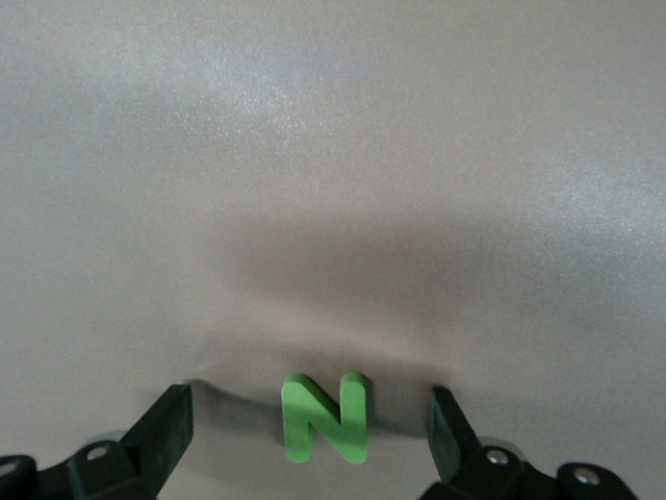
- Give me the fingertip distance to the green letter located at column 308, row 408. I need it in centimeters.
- 2.4 centimeters
